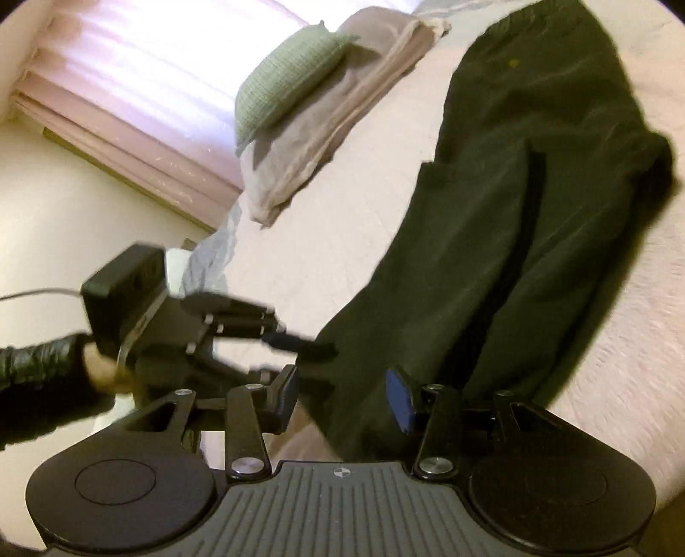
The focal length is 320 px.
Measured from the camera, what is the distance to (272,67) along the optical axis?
24.93 inches

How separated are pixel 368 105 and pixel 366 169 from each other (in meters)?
0.284

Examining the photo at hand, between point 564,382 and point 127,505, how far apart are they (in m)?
0.189

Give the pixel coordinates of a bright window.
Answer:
(149, 64)

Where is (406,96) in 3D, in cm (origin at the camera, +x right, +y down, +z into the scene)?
(12.0, -33.9, 50.8)

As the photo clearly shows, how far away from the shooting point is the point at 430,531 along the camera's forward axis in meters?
0.036

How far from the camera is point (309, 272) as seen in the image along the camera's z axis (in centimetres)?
46.5

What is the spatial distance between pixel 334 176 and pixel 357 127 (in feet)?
0.500

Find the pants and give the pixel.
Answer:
[514, 213]

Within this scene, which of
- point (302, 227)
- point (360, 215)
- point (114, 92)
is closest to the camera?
point (360, 215)

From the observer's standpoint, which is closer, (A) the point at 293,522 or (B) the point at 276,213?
(A) the point at 293,522

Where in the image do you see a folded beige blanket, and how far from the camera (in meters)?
[334, 137], 0.668 meters

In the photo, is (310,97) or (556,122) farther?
(310,97)

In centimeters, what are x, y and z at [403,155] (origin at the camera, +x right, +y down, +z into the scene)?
(8.5, -17.1, 40.7)

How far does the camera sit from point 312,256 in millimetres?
489

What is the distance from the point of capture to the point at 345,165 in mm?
571

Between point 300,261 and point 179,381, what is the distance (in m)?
0.356

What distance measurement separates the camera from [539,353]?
0.139 m

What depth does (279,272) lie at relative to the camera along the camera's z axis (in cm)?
57.0

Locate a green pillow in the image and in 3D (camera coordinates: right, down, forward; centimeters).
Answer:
(291, 72), at (-11.4, -47.6, 60.5)

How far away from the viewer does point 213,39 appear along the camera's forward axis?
45.47 inches
